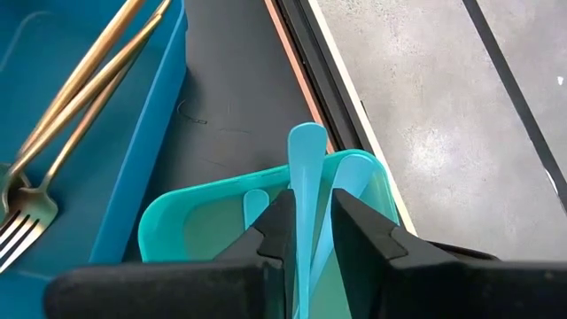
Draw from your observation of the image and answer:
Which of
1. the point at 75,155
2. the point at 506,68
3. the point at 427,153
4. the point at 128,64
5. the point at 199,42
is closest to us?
the point at 128,64

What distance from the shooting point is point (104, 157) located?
7.70 inches

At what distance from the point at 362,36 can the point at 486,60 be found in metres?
0.605

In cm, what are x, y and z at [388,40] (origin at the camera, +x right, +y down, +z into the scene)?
(45.4, -50.9, 123.0)

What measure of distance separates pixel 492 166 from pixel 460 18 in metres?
0.693

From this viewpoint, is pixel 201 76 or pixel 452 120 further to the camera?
pixel 452 120

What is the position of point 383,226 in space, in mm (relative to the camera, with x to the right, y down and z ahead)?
(26, 17, 75)

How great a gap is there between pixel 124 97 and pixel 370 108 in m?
1.076

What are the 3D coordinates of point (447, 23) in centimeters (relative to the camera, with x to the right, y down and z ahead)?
(75.4, -61.9, 130.3)

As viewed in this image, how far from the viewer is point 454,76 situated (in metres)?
1.258

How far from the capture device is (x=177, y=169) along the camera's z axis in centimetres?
20.4

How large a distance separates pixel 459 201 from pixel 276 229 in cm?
130.9

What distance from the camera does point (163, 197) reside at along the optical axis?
0.140 m

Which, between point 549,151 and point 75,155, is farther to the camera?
point 549,151

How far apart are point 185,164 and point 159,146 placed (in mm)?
21

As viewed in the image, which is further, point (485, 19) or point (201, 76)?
point (485, 19)

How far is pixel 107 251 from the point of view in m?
0.145

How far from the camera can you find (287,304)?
0.076 meters

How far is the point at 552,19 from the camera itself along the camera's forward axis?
1.413 meters

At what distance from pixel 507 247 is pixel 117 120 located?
1.463 metres

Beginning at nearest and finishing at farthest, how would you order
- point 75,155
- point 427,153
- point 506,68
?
point 75,155
point 427,153
point 506,68

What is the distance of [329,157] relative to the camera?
15.8 cm

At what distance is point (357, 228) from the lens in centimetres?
7.6
